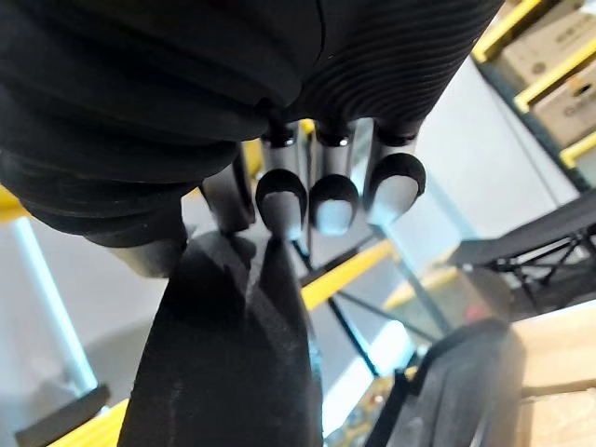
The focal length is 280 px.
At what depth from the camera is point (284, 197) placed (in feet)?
0.345

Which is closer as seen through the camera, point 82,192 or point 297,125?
point 82,192

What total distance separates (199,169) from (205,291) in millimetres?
43

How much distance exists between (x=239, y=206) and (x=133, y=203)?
4.9 cm

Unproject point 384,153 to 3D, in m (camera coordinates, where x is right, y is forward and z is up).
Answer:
(0.034, 0.103, 0.030)

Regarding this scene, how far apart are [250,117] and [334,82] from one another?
0.089 ft

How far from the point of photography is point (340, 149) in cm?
11.2

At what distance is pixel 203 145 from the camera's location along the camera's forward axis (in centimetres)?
6.4

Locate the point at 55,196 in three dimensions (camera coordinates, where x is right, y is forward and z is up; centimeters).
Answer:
(-5.0, 5.9, 0.8)

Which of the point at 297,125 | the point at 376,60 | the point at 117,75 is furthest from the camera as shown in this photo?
the point at 297,125

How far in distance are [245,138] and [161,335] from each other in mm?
61

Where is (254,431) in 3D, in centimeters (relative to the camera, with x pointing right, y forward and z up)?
(-0.9, 6.9, -4.8)

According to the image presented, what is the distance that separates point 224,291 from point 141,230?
31mm

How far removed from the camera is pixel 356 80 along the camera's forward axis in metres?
0.074

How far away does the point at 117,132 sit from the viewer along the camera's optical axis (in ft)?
0.168

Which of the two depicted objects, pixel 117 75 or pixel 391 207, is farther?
pixel 391 207

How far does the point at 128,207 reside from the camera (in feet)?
0.222

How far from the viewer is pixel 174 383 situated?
7.3 centimetres

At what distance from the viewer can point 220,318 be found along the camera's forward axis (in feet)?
0.281

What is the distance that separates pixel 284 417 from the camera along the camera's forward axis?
0.239ft

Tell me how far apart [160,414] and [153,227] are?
0.163 feet

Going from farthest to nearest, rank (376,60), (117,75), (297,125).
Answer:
(297,125), (376,60), (117,75)

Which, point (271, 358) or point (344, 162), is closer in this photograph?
point (271, 358)
